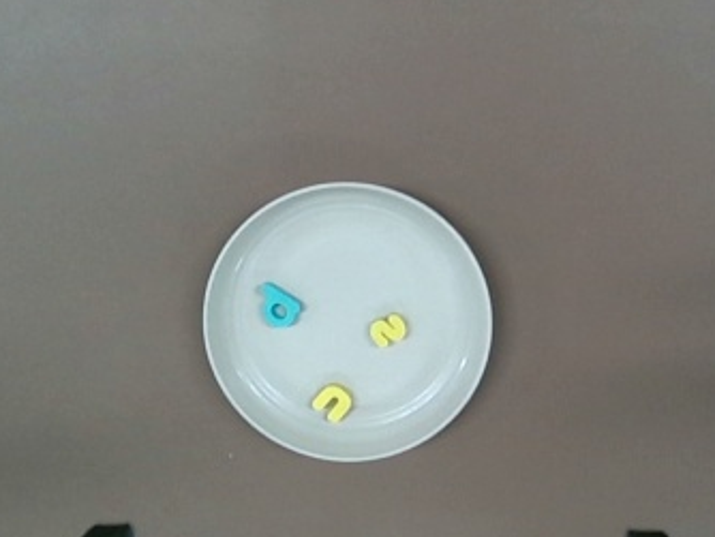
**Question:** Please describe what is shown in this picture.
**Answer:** The picture shows, from above, a pale round plate holding three small letter-shaped pieces, one blue and two yellow, on a plain brownish-grey surface.

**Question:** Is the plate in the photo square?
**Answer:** No, the plate is round.

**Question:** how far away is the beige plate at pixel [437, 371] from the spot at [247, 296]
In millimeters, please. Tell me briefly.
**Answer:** Somewhere around 144mm.

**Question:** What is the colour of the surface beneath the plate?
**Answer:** Brownish grey.

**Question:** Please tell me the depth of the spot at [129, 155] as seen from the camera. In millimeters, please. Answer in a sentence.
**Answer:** It's about 589mm away.

